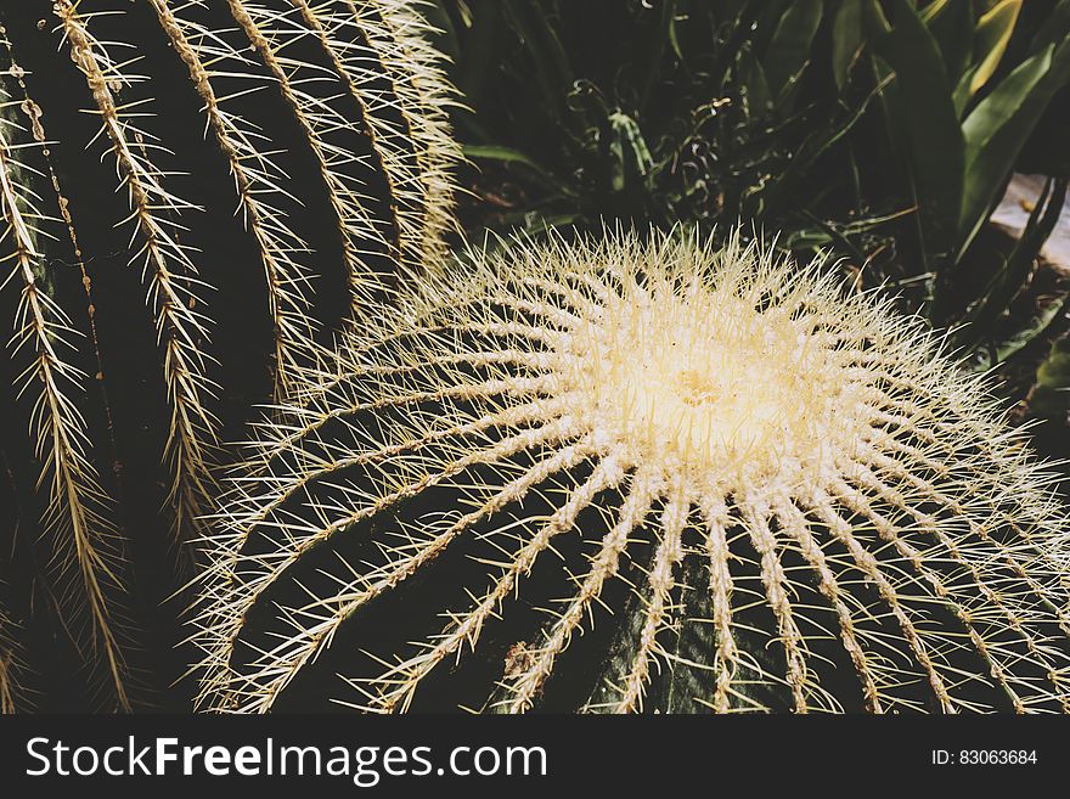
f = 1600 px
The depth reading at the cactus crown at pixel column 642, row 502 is 72.2 centimeters.
